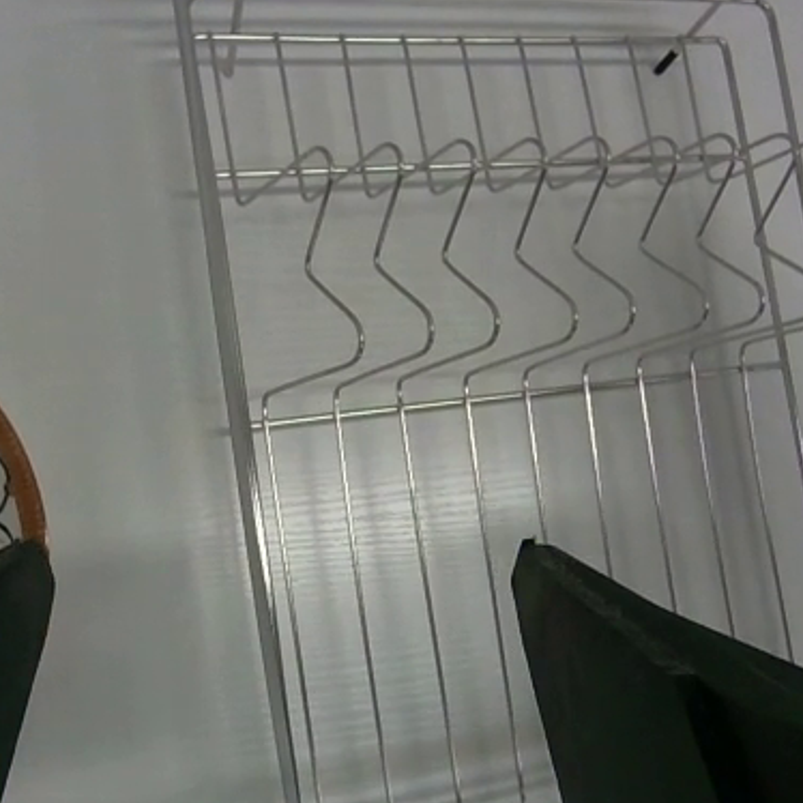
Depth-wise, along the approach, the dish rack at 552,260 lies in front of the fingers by 26.0 cm.
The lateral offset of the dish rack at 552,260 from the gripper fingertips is 12.7 cm right.
